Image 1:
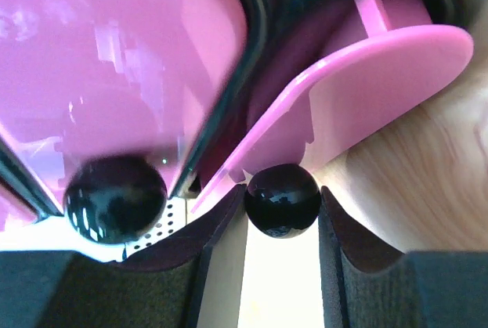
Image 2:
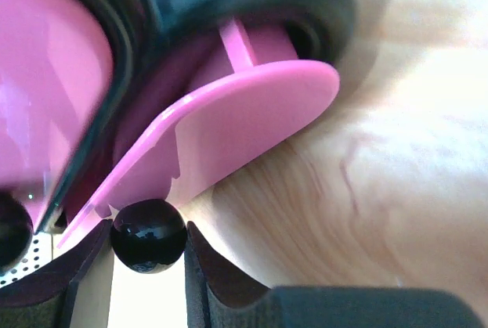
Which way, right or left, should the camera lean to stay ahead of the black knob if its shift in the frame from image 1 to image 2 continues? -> Left.
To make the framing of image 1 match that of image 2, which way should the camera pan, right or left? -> Right.
